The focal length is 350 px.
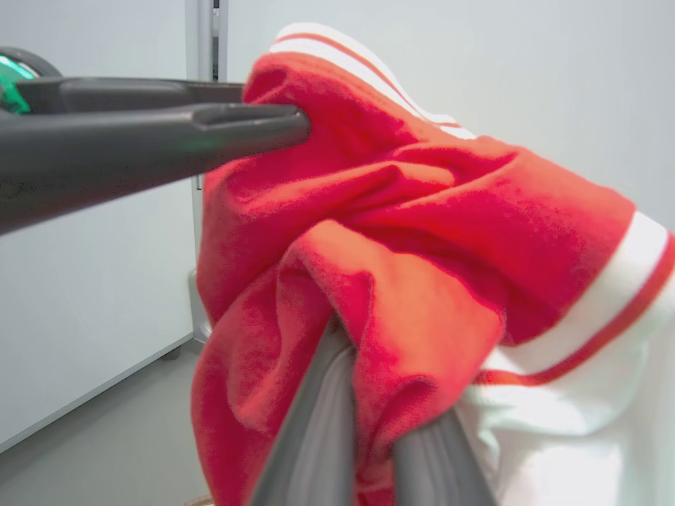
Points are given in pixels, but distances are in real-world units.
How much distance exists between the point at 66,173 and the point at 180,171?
2.5cm

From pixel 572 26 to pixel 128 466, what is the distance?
1110 millimetres

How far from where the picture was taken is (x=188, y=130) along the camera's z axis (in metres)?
0.093

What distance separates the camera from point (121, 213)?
66.6 centimetres

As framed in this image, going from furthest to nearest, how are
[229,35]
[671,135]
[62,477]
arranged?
[229,35], [62,477], [671,135]

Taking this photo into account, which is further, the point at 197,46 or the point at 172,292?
the point at 172,292

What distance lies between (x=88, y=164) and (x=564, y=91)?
0.658 metres

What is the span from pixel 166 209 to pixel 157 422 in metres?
0.490

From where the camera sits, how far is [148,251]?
0.733 m

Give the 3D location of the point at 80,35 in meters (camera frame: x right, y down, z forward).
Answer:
(-0.380, -0.322, 0.539)

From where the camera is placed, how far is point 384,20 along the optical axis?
0.635 meters

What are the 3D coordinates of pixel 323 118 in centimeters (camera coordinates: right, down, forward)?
(-0.4, -4.2, 11.2)

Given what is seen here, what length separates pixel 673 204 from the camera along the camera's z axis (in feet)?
1.627

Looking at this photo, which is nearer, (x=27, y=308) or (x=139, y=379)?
(x=27, y=308)

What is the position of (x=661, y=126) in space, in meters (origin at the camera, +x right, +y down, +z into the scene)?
(0.487, -0.192, 0.483)

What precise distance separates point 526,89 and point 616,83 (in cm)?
12.8

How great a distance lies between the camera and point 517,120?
22.76 inches

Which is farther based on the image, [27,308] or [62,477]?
[62,477]

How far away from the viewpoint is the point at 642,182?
510 millimetres

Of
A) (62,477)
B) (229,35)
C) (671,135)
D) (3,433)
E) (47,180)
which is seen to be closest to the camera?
(47,180)

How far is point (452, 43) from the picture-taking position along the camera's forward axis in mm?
593

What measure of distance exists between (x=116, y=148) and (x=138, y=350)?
816 millimetres

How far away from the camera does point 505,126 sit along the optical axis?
58.9cm
